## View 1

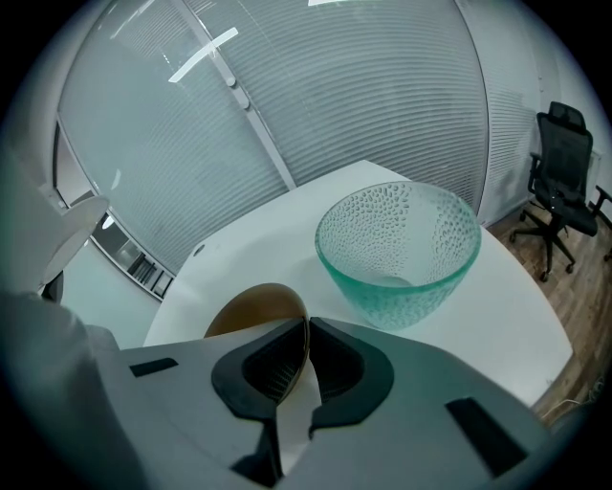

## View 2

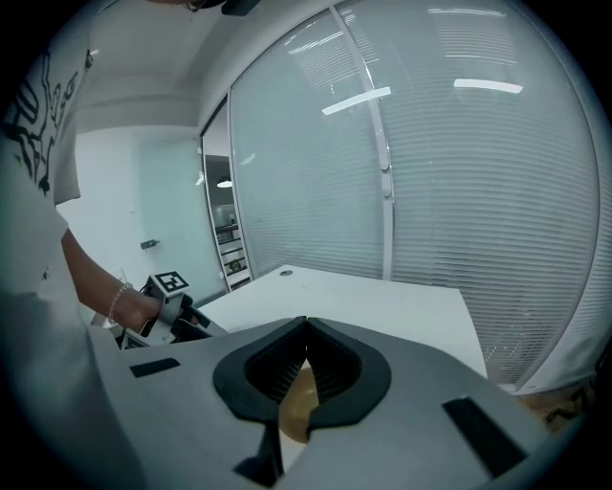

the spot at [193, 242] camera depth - 159 centimetres.
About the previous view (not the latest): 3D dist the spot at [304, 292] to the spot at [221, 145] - 60 centimetres.
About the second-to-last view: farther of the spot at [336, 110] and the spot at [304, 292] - The spot at [336, 110].
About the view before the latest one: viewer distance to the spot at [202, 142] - 42 centimetres.
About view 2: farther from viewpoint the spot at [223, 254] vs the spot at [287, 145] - The spot at [223, 254].
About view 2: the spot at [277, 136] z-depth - 75 centimetres.
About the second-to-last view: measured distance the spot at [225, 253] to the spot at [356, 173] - 42 centimetres.
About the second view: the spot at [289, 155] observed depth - 74 centimetres.
